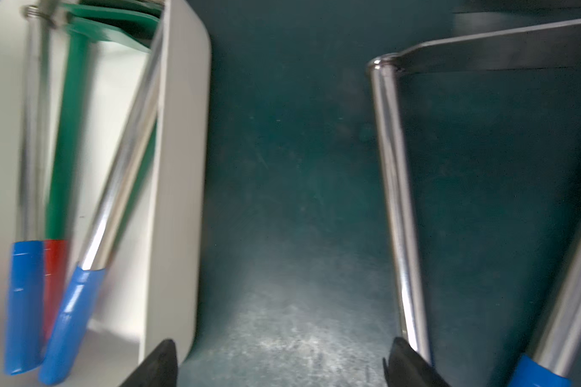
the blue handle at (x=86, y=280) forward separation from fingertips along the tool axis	14 centimetres
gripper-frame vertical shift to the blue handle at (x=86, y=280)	down: 10 centimetres
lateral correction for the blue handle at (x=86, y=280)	left
